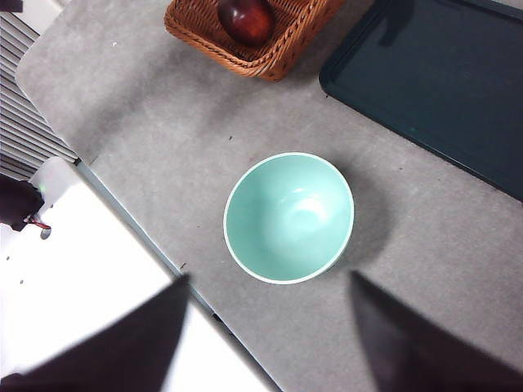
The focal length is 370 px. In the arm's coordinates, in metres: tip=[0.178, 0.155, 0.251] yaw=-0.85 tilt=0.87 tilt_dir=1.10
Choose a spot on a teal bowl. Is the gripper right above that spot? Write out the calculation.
Teal bowl: pixel (288, 216)
Where the gripper would land: (372, 331)
Gap right in the image ≈ -0.069 m
Gap up in the image ≈ 0.109 m
Image right, in the arm's axes = (cos(yaw), sin(yaw)) = (cos(-0.85), sin(-0.85)) = (0.660, -0.751)
Image up, in the arm's axes = (-sin(yaw), cos(yaw)) = (0.751, 0.660)
Move = gap right * image right + gap up * image up = -0.069 * (0.660, -0.751) + 0.109 * (0.751, 0.660) = (0.036, 0.124) m
Target = tip + move = (0.178, 0.155) + (0.036, 0.124) = (0.214, 0.279) m
Length of the move = sqrt(0.036^2 + 0.124^2) = 0.129 m
Lined up (within 0.02 m)? 0.129 >= 0.02, so no
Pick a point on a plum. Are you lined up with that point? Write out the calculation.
Plum: pixel (245, 20)
Where the gripper would land: (372, 331)
Gap right in the image ≈ -0.099 m
Gap up in the image ≈ 0.333 m
Image right, in the arm's axes = (cos(yaw), sin(yaw)) = (cos(-0.85), sin(-0.85)) = (0.660, -0.751)
Image up, in the arm's axes = (-sin(yaw), cos(yaw)) = (0.751, 0.660)
Move = gap right * image right + gap up * image up = -0.099 * (0.660, -0.751) + 0.333 * (0.751, 0.660) = (0.185, 0.294) m
Target = tip + move = (0.178, 0.155) + (0.185, 0.294) = (0.363, 0.449) m
Length of the move = sqrt(0.185^2 + 0.294^2) = 0.347 m
Lined up (within 0.02 m)? 0.347 >= 0.02, so no
